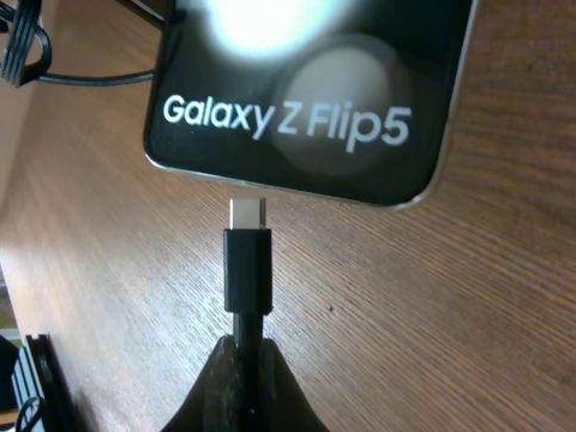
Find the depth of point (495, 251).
146 mm.

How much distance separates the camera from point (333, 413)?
177 mm.

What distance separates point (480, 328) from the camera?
145 mm.

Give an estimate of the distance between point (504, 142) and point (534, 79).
23 mm.

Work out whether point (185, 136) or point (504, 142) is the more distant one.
Point (504, 142).

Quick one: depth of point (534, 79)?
146 mm.

